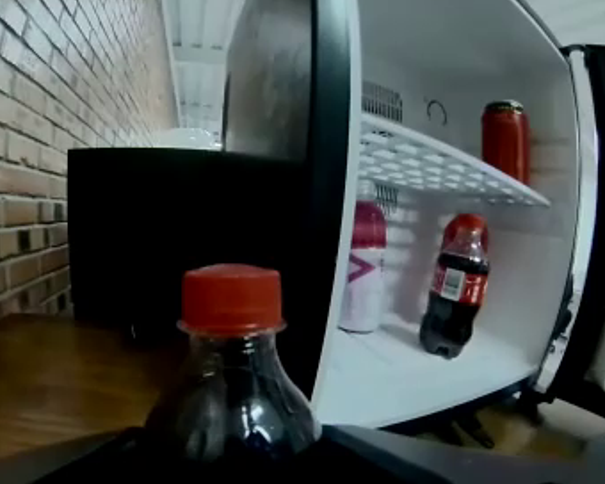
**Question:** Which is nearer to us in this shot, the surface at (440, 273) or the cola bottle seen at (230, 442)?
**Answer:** the cola bottle seen at (230, 442)

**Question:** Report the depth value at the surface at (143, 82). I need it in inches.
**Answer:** 49.6 inches

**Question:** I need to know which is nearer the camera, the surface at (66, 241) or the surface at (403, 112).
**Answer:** the surface at (403, 112)

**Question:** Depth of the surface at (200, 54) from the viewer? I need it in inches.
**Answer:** 98.9 inches

